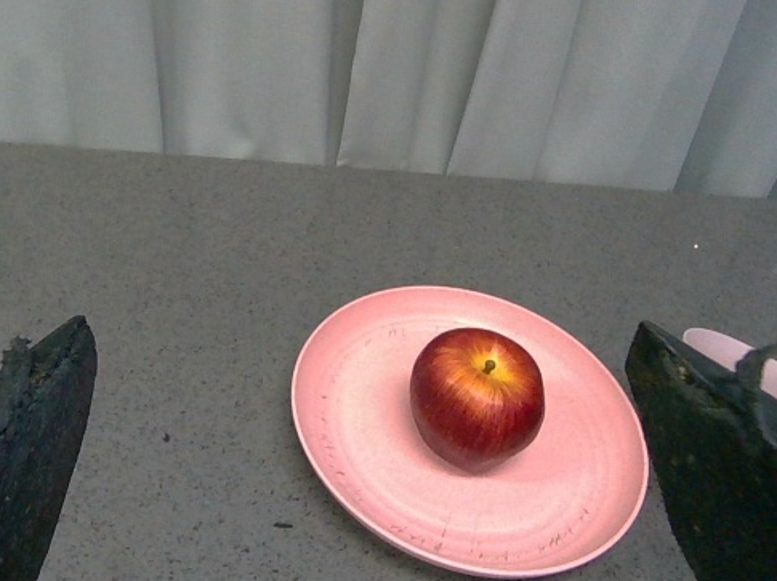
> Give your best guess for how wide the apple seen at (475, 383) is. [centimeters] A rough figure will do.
My estimate is 8 centimeters.
